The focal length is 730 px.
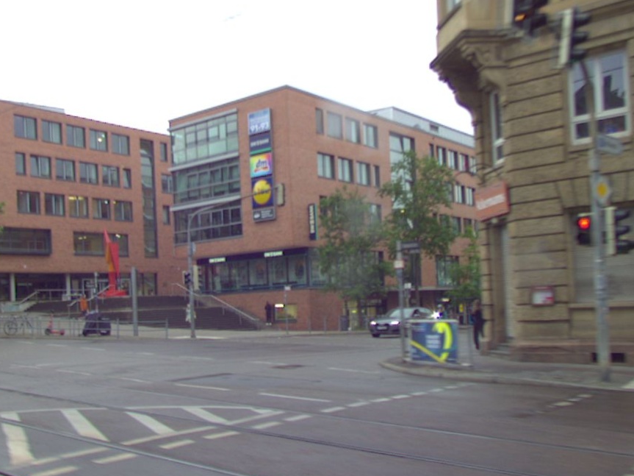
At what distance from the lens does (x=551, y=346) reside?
672 inches

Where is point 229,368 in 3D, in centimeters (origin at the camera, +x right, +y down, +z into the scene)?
(-233, 334, 1901)

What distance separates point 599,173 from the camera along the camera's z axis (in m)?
14.5

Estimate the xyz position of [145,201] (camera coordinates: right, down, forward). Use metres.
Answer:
(-17.77, -3.66, 74.29)

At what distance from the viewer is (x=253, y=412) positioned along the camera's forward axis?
10595 millimetres

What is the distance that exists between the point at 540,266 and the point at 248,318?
39964 mm

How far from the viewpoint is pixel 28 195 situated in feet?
204

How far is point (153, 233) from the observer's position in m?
74.7

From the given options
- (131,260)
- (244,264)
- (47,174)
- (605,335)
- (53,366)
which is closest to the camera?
(605,335)

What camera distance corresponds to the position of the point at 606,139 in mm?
14872

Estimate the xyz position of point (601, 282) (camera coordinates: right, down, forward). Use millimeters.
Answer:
(5182, 821, 14419)

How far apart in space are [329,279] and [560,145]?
3962 centimetres

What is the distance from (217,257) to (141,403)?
45.0 metres

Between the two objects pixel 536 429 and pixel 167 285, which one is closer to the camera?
pixel 536 429

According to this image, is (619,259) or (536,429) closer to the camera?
(536,429)

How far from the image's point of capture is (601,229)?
1449 cm

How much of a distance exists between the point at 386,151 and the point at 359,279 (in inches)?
696

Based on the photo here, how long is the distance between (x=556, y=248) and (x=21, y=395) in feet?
39.0

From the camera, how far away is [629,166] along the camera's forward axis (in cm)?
1653

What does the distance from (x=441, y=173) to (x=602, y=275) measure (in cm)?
4024

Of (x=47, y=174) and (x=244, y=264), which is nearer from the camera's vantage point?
(x=244, y=264)

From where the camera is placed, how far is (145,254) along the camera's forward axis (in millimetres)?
74145

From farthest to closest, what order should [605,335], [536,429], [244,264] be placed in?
[244,264], [605,335], [536,429]
